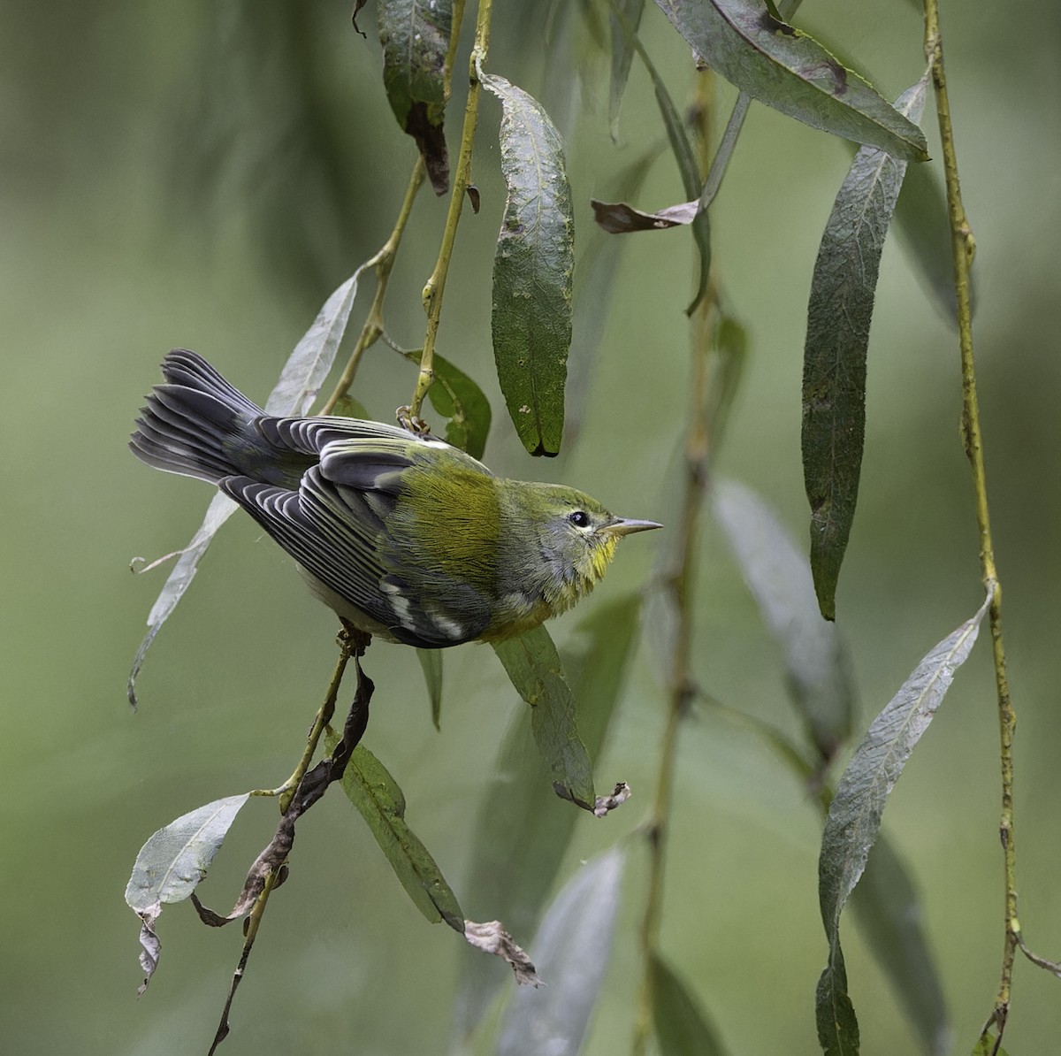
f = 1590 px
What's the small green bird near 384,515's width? 3.9 centimeters
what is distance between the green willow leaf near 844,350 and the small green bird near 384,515 10.1 centimeters
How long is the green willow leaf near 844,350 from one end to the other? 8.8 centimeters
